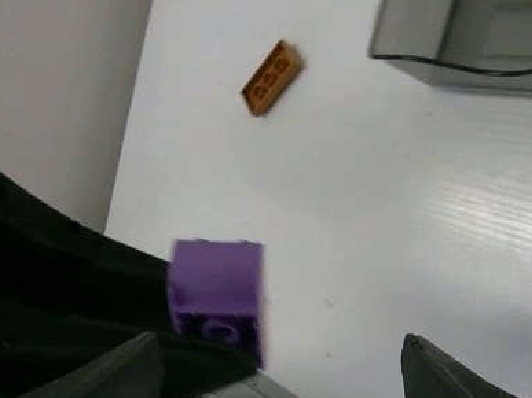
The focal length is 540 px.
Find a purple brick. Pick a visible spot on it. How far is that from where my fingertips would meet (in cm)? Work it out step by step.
Where the fingertips would meet: at (279, 348), depth ~ 14.9 cm
Purple brick: at (216, 276), depth ~ 18.3 cm
Ahead = object depth - fingertip depth = 18.3 - 14.9 = 3.4 cm
Right of the fingertips ~ -2.3 cm
Down from the fingertips ~ -2.0 cm
Total distance = sqrt(ahead**2 + right**2 + down**2) = sqrt(3.4**2 + (-2.3)**2 + (-2.0)**2) = 4.6 cm
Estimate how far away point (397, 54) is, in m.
0.34
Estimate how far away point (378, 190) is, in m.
0.40
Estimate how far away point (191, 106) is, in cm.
57.7
